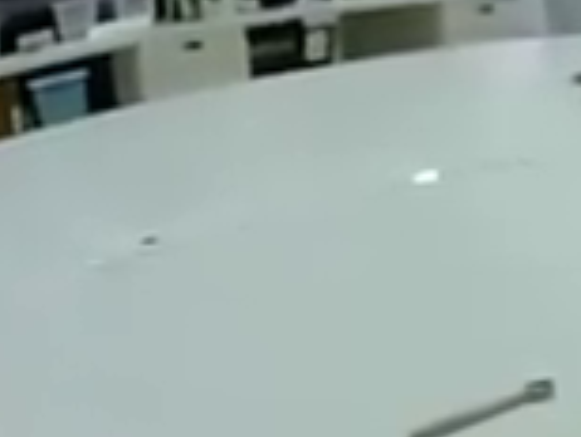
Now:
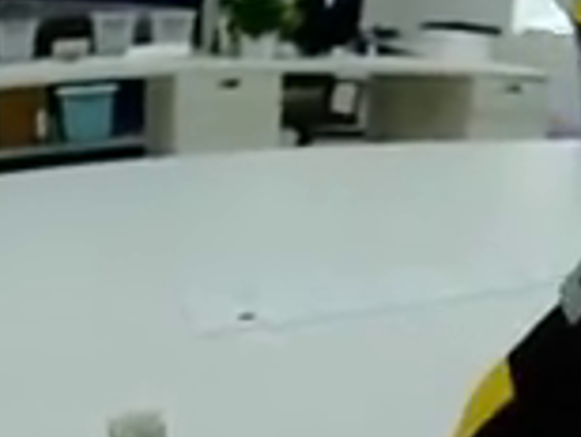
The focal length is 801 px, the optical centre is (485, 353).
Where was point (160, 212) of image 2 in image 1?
[87, 160]
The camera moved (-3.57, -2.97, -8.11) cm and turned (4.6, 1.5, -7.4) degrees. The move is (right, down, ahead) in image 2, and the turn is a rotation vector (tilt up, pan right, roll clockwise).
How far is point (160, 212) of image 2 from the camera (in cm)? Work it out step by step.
Match in image 1: (87, 160)
Lens distortion: too large to triangulate
Depth ≈ 73.1 cm
